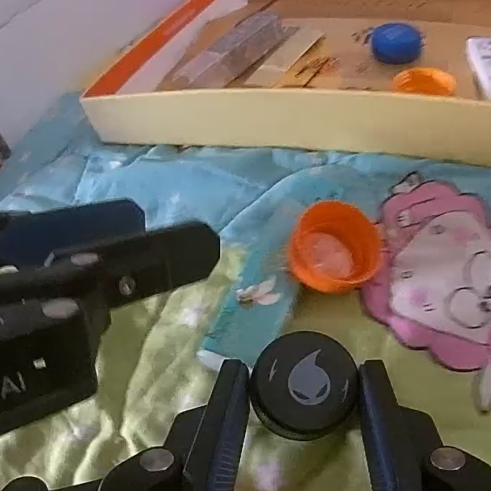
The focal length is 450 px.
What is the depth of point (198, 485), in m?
0.071
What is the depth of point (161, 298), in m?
0.164
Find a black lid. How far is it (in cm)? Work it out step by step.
Position in the image: (304, 383)
Opposite edges: (290, 438), (318, 333)
Span in pixels = sqrt((318 - 290)^2 + (438 - 333)^2) = 109 px
True span ≈ 2.9 cm
Depth = focal length * true span / span in pixels = 450 * 2.9 / 109 = 12.0 cm
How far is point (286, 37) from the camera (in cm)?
27.1
